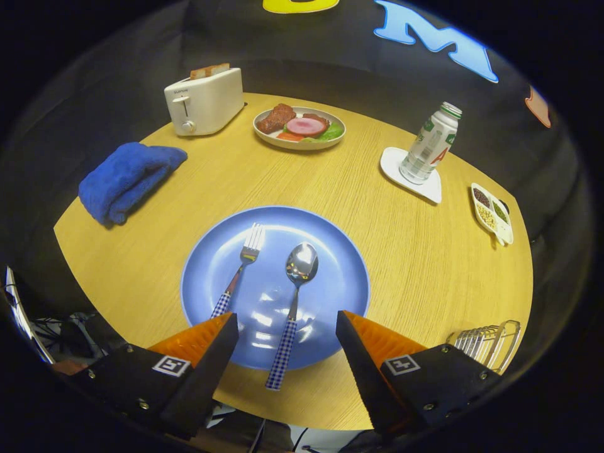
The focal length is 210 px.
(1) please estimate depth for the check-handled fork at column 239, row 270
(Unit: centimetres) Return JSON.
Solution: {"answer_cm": 22.3}
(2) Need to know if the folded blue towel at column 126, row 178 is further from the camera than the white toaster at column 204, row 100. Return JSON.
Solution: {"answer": false}
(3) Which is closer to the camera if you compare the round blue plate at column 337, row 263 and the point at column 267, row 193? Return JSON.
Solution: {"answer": "round blue plate at column 337, row 263"}
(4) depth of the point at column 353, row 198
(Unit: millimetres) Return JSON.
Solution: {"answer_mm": 320}
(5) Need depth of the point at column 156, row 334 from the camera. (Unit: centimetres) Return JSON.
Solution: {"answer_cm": 17.1}
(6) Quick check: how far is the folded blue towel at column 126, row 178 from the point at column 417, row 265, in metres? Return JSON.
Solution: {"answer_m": 0.469}
